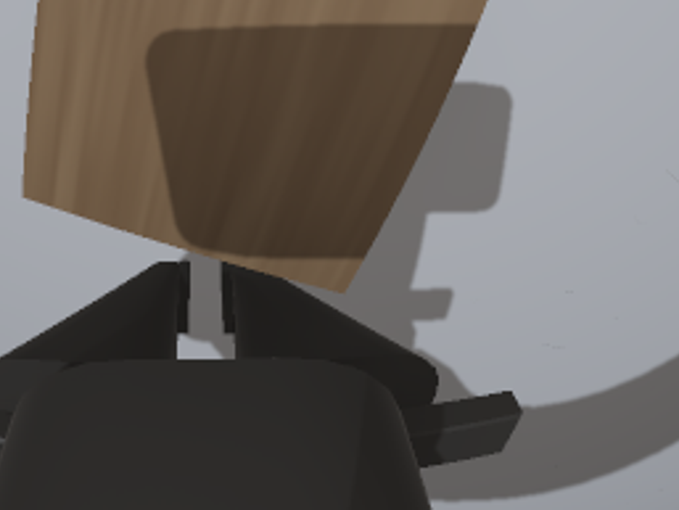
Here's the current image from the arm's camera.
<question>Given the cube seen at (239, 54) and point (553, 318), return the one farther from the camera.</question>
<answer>Point (553, 318).</answer>
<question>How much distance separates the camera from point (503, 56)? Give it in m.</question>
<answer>Roughly 0.12 m.</answer>
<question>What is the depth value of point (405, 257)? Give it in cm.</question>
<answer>Roughly 16 cm.</answer>
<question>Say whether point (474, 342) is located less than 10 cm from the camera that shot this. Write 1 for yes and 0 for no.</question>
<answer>0</answer>
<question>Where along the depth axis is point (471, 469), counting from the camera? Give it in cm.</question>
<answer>Roughly 25 cm.</answer>
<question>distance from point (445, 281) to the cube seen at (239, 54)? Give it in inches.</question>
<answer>Roughly 5 in.</answer>
